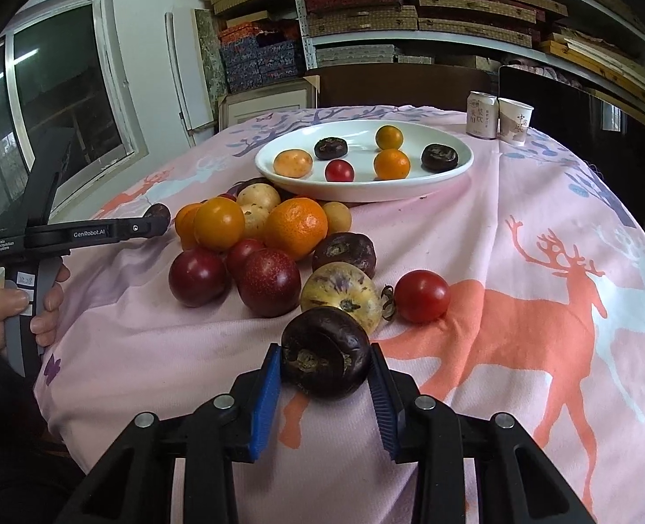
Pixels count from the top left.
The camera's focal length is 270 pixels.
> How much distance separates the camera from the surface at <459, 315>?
Roughly 13.6 cm
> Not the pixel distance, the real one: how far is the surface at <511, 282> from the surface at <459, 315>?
Roughly 5.5 cm
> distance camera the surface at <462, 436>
Roughly 6.0 cm
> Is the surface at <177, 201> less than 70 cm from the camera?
Yes
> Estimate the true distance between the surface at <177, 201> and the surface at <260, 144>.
Roughly 22.0 cm
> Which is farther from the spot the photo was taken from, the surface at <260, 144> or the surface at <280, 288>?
The surface at <260, 144>
